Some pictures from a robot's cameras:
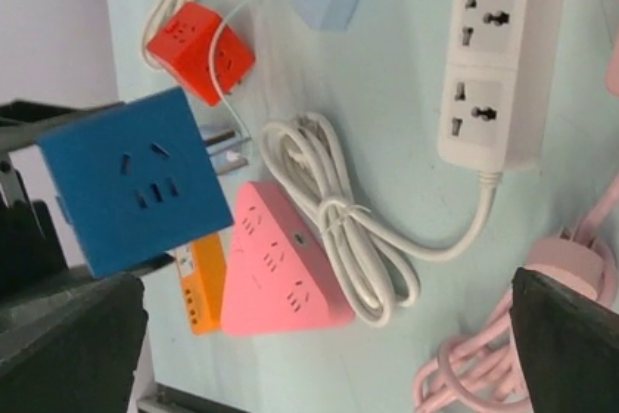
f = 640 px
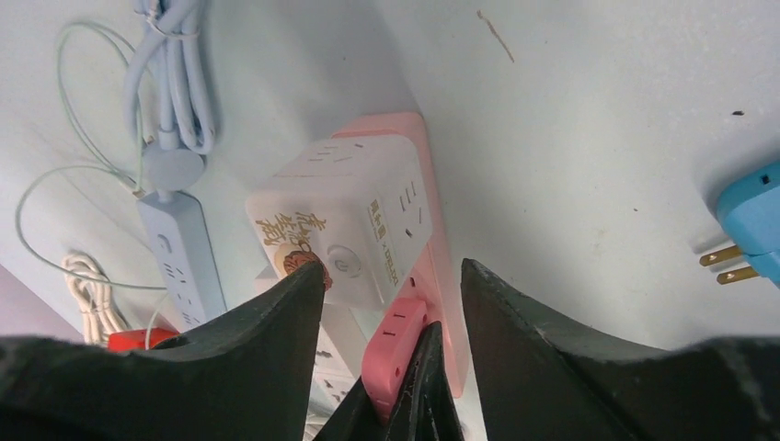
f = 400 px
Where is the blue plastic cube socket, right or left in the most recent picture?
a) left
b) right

b) right

